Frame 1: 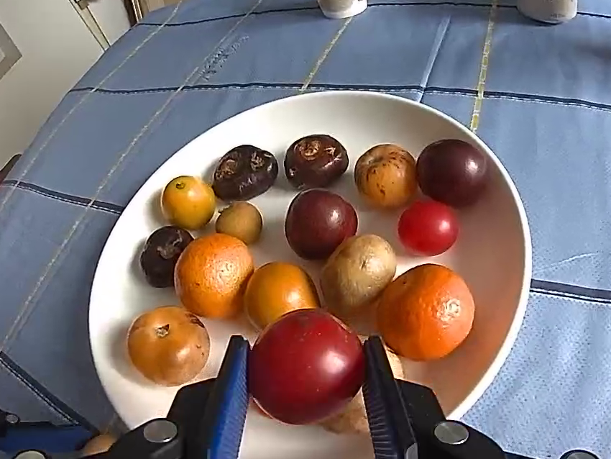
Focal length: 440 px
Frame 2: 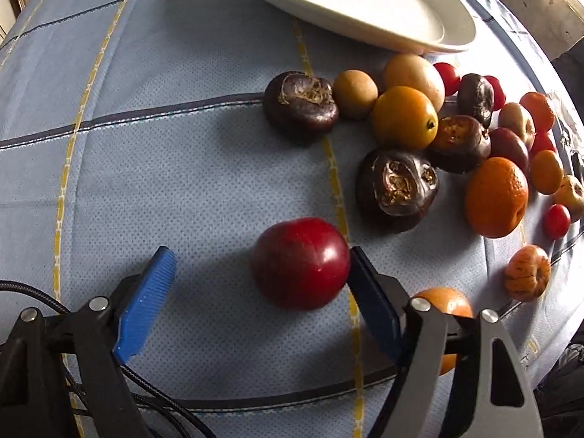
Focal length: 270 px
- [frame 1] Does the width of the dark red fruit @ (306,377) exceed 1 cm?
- yes
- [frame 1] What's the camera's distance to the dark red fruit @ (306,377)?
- around 10.5 cm
